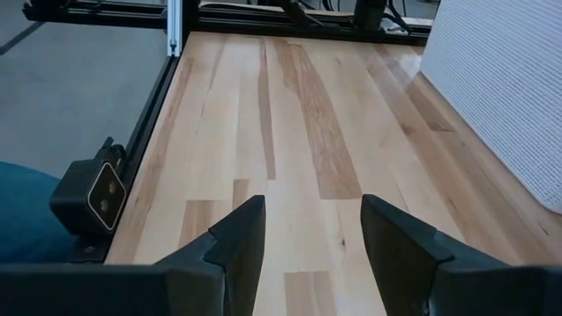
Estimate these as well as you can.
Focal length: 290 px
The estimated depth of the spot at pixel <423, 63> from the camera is 506 millimetres.
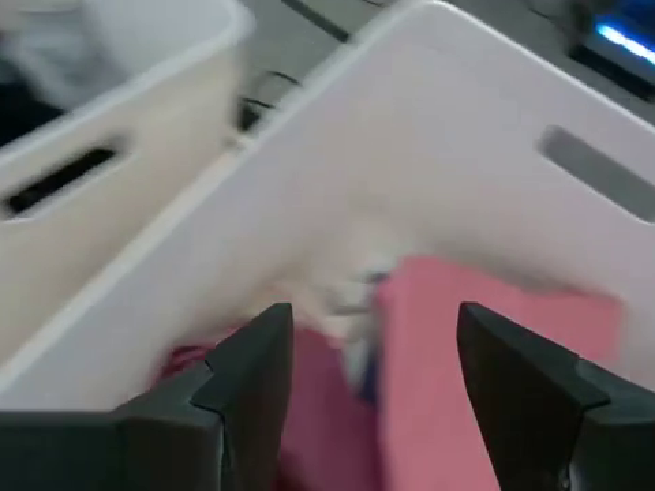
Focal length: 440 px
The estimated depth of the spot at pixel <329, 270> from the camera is 355 millimetres.
